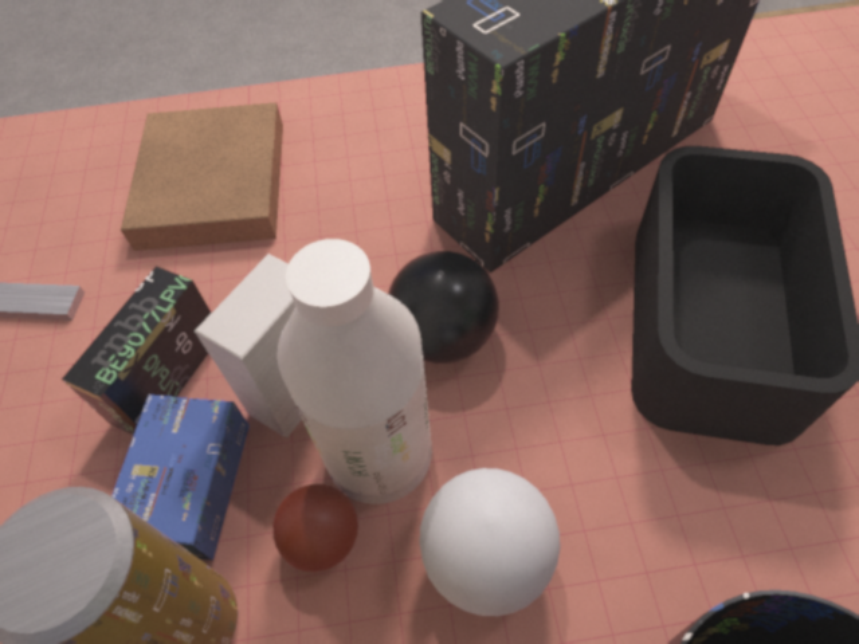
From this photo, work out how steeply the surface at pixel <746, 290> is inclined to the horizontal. about 0°
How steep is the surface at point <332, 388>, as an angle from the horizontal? about 63°
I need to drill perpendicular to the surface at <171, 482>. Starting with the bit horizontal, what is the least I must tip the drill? about 90°
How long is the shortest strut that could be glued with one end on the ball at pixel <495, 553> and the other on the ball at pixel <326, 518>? about 3.3 cm
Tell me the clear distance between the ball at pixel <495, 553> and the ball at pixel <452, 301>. about 7.0 cm
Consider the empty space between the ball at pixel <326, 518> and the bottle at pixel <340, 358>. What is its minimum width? about 0.4 cm
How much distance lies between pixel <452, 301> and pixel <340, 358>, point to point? about 12.0 cm
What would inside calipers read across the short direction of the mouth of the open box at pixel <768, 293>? about 8.3 cm
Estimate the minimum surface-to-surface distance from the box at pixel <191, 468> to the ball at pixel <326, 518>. about 3.5 cm
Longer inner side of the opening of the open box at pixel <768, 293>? about 14.8 cm
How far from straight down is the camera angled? about 33°
